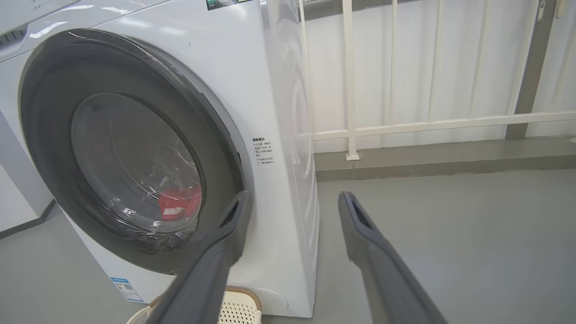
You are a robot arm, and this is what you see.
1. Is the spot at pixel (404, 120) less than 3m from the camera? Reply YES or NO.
YES
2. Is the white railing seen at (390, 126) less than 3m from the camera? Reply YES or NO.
YES
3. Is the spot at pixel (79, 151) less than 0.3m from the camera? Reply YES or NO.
NO
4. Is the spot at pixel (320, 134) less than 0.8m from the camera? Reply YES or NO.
NO
